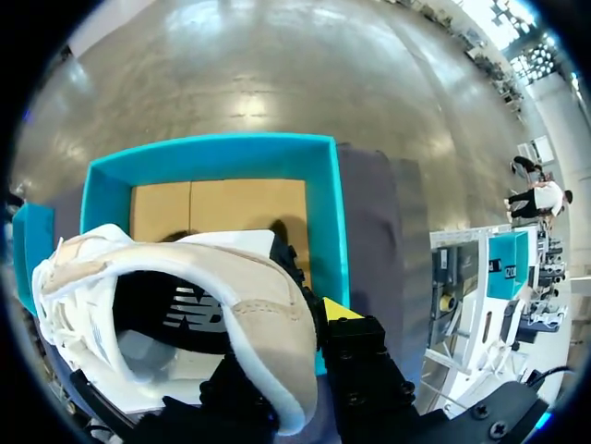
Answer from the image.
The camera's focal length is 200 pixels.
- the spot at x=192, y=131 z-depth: 1.02 m
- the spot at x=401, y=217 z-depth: 0.41 m
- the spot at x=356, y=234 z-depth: 0.37 m
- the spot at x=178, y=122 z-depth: 1.00 m
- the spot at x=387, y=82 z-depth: 1.53 m
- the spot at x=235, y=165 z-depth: 0.26 m
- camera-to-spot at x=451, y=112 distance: 1.82 m
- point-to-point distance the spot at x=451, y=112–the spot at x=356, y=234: 2.90 m
